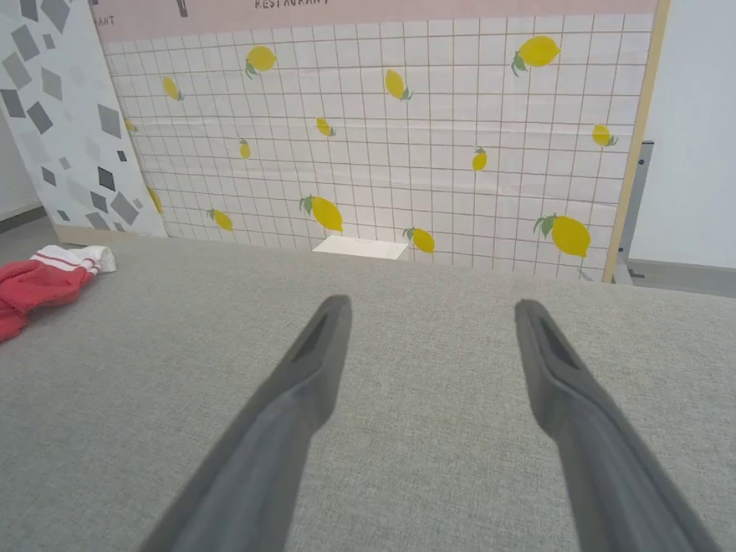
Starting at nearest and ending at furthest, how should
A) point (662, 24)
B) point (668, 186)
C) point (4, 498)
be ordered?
point (4, 498), point (662, 24), point (668, 186)

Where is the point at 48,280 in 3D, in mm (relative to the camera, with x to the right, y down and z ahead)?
(-296, 4, 416)

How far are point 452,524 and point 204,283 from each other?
13.28 inches

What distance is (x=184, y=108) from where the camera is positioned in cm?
106.6

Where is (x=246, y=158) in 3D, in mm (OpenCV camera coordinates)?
(-297, -292, 1066)

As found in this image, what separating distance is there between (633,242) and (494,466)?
94.7 cm

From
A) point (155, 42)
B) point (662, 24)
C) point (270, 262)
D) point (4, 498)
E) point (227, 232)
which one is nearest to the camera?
point (4, 498)

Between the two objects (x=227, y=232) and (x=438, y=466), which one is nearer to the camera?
(x=438, y=466)

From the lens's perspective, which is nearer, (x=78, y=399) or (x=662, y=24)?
(x=78, y=399)

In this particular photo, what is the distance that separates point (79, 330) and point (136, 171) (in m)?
1.003

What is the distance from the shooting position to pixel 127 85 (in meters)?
1.101

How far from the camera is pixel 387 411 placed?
26.1 centimetres

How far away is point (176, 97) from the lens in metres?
1.059

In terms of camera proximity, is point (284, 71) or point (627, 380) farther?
point (284, 71)

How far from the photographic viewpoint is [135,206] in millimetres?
1317

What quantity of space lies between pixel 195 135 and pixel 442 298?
0.953 meters

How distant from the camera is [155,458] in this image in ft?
0.833

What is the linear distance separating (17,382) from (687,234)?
116.4 centimetres

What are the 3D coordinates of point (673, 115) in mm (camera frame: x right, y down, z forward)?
(645, -339, 786)

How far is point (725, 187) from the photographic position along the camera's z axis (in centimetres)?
80.4

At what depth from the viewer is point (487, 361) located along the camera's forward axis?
29.1 centimetres

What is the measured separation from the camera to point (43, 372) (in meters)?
0.339

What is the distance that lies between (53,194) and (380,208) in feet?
3.807
